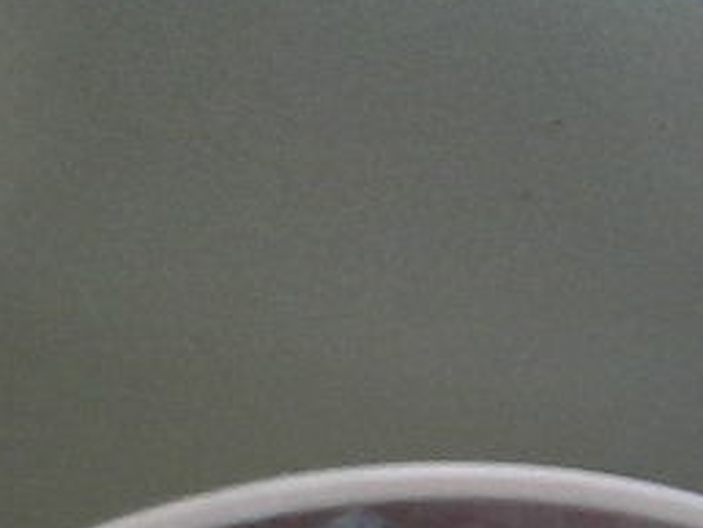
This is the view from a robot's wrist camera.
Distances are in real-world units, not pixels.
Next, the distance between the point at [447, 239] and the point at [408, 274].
0.009 meters
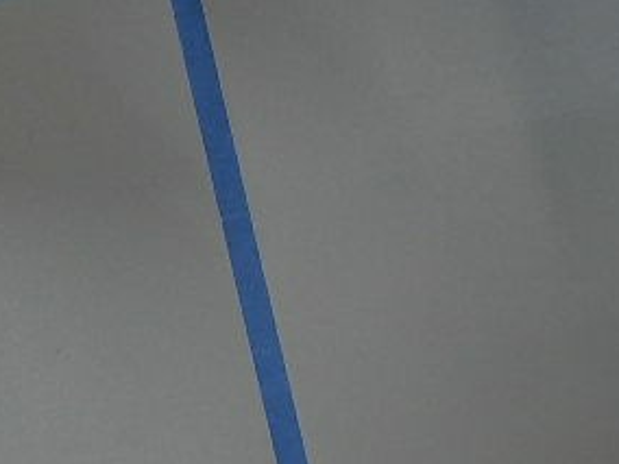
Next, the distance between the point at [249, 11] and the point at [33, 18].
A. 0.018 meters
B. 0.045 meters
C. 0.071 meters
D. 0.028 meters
C
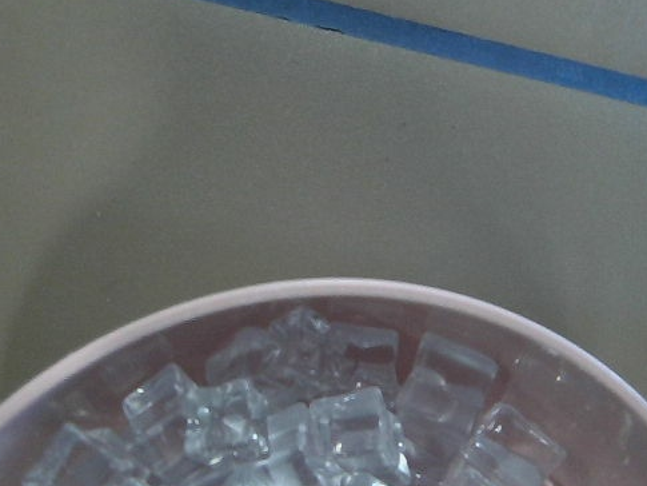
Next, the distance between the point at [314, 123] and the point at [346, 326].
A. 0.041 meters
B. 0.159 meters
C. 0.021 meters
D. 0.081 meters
D
